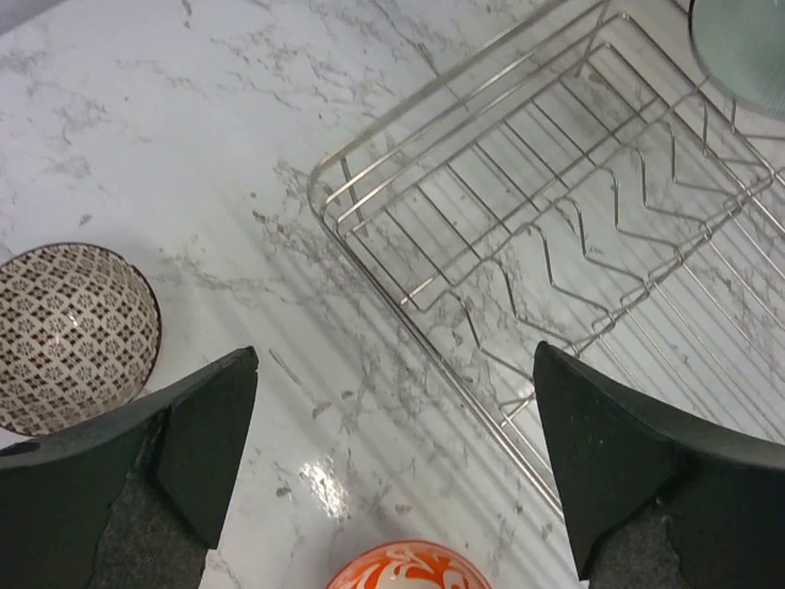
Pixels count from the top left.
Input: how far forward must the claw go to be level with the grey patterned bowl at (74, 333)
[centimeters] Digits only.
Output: 11.1
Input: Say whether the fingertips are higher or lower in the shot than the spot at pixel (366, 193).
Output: lower
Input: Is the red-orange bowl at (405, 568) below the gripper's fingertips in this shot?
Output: yes
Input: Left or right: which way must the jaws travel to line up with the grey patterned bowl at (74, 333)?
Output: left
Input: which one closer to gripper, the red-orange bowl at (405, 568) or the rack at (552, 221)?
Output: red-orange bowl
